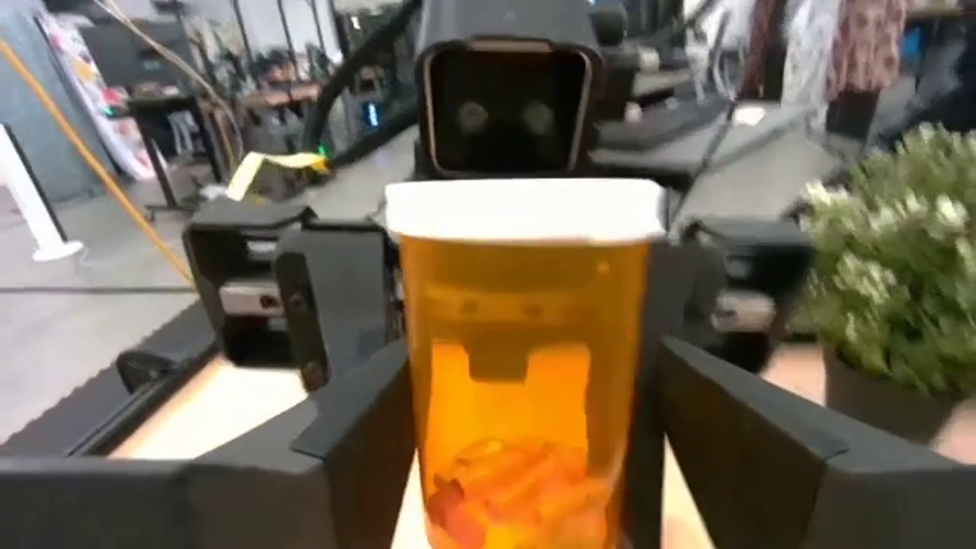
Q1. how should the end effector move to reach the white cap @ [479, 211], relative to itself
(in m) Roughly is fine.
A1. 0.01m to the left, 0.04m up, 0.02m back

